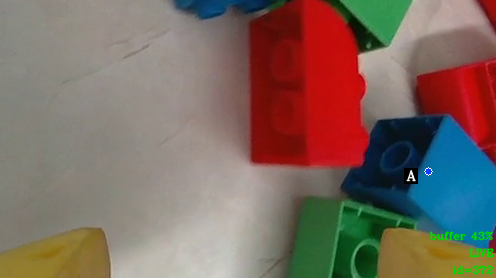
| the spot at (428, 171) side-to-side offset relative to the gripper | 5.7 cm right. |
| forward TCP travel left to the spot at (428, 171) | 4.8 cm. |
